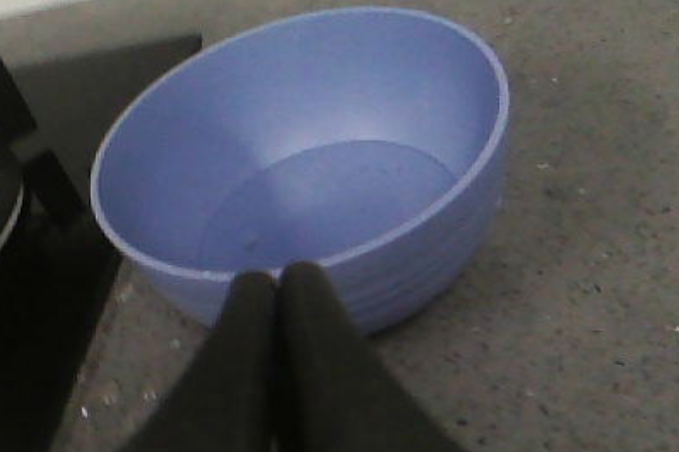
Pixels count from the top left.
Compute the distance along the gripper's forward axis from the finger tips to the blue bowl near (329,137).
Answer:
23.6 centimetres
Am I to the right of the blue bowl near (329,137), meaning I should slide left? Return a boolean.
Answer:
False
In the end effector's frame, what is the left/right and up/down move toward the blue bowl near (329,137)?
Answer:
2.3 centimetres right, 7.1 centimetres down
